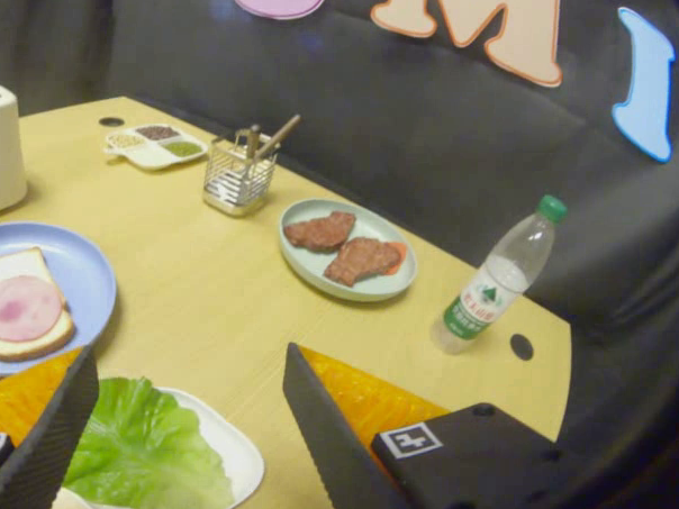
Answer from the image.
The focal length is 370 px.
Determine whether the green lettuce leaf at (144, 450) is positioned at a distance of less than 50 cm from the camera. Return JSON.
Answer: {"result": true}
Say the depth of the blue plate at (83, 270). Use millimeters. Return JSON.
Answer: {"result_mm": 315}
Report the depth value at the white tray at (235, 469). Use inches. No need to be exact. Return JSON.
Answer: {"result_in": 10}
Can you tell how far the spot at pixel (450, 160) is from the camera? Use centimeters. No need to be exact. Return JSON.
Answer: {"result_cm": 65}
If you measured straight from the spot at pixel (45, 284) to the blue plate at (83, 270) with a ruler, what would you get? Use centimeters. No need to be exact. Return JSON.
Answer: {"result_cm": 5}
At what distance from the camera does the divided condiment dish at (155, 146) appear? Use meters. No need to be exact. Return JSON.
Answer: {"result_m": 0.56}
